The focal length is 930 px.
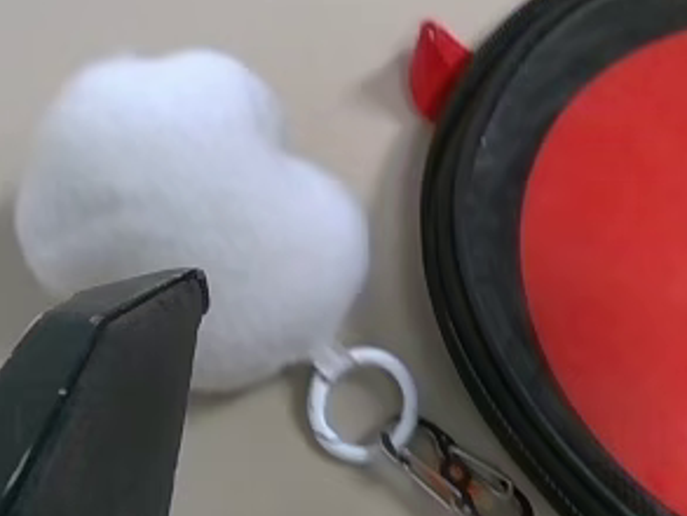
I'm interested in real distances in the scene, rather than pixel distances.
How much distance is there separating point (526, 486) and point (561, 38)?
100 millimetres

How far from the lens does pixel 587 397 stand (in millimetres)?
158

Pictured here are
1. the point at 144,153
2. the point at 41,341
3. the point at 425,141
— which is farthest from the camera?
the point at 425,141

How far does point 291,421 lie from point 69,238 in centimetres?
5.1

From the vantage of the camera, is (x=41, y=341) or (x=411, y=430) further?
(x=411, y=430)

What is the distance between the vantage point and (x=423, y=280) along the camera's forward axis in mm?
189

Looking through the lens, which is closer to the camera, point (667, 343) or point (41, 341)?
point (41, 341)

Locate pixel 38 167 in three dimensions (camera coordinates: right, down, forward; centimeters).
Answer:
(-4.9, -1.5, 15.5)

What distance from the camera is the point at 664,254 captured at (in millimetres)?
177

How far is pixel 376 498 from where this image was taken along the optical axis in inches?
6.46

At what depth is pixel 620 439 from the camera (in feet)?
0.510

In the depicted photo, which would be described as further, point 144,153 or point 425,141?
point 425,141

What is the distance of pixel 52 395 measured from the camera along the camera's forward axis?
7.1cm

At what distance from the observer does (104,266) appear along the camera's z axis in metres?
0.152

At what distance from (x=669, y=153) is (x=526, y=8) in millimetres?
47

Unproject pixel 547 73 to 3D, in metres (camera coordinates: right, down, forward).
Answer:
(0.045, -0.041, 0.200)

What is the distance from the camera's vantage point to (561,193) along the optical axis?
18.7 centimetres

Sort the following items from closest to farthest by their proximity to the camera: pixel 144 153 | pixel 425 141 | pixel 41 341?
pixel 41 341 → pixel 144 153 → pixel 425 141

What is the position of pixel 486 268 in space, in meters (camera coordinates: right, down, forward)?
(0.027, 0.002, 0.172)

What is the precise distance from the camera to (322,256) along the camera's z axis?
0.166 meters

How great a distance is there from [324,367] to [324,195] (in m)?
0.031

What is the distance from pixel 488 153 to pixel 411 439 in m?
0.060

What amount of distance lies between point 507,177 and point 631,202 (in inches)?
1.05
